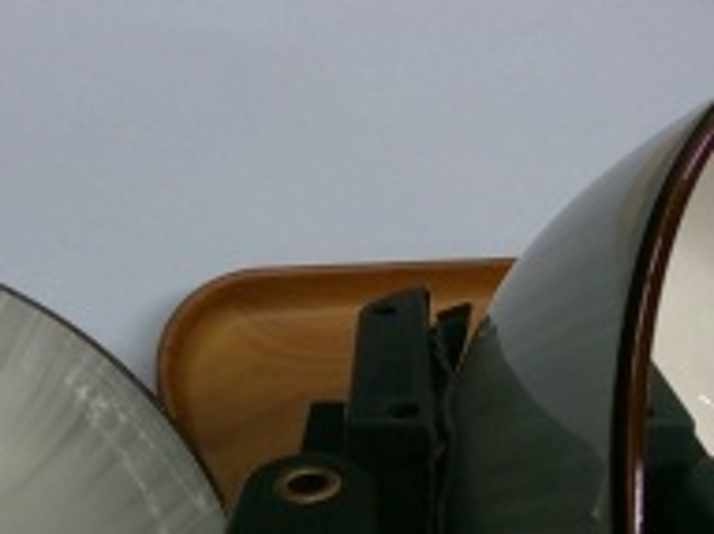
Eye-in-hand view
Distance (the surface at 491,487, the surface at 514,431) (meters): 0.006
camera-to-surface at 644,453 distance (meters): 0.077
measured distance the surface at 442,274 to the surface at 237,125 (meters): 0.084
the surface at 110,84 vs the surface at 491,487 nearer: surface at 491,487
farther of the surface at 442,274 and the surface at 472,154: surface at 472,154
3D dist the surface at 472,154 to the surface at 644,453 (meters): 0.237
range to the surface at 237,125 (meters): 0.271
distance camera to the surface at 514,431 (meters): 0.084
